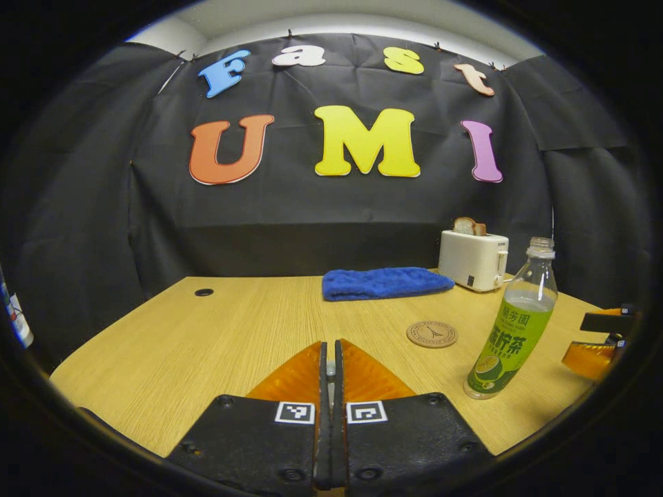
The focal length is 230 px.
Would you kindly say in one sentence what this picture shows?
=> It shows a gripper in front of a wooden table with a few household items on it, set against a black backdrop decorated with colourful letters.
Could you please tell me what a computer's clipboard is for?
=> It temporarily holds content you have copied or cut so that you can paste it elsewhere.
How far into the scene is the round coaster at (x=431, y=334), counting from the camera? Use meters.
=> Approximately 0.302 metres.
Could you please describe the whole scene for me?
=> A fisheye view shows a light wooden table with a folded blue towel, a round coaster, a bottle with a green label and a white toaster holding bread. Behind it, black fabric is hung with colourful letters spelling "Fast UMI". A black and orange gripper with square black-and-white markers reaches in from the bottom, and part of another orange and black device is visible at the right.
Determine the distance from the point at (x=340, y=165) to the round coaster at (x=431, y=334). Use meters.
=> Approximately 0.547 metres.
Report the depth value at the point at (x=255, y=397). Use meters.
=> Approximately 0.074 metres.
